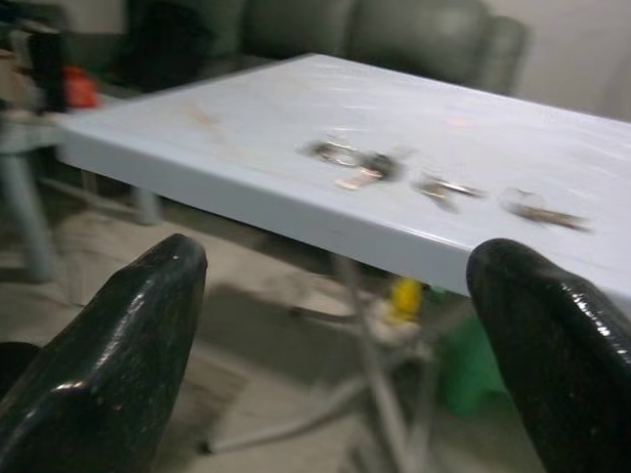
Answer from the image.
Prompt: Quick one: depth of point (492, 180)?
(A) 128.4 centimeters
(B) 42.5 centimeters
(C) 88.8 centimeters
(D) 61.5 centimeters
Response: (B)

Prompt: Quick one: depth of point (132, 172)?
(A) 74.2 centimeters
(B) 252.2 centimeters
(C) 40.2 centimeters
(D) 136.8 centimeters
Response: (C)

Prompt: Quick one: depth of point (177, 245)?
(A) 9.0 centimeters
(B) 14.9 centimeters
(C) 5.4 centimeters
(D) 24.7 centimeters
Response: (A)

